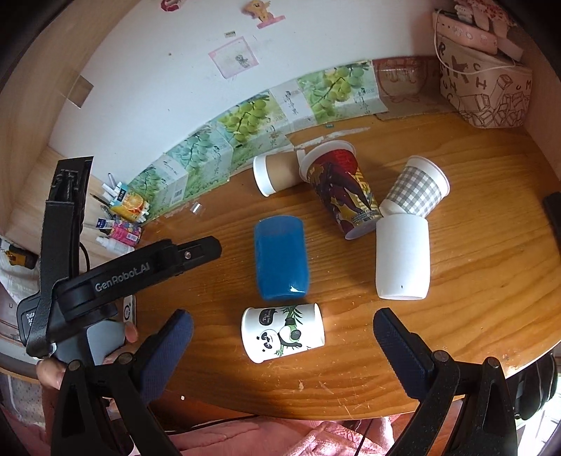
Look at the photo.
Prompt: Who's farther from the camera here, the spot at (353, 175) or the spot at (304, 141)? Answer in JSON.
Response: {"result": "spot at (304, 141)"}

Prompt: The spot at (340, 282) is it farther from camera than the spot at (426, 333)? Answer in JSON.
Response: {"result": true}

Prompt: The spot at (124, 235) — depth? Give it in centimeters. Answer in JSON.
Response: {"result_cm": 51}

